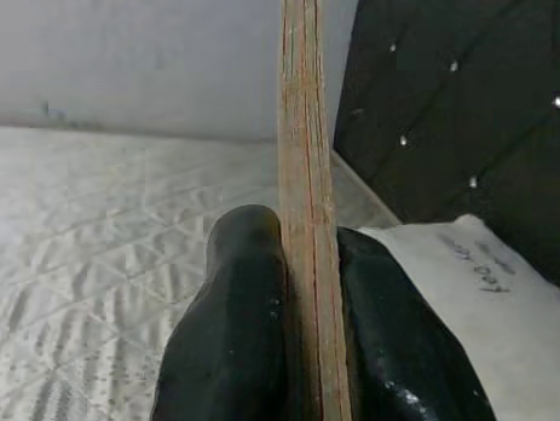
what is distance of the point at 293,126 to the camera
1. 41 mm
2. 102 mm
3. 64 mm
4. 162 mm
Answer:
2. 102 mm
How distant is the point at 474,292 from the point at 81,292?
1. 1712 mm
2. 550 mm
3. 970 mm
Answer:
2. 550 mm
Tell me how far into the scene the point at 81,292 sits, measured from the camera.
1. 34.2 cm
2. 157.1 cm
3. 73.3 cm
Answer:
3. 73.3 cm
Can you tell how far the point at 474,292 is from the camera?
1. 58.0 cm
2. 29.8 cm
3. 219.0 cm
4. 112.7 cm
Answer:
1. 58.0 cm
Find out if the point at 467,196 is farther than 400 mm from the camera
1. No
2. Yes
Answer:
2. Yes
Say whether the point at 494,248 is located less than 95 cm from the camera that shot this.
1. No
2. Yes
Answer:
2. Yes
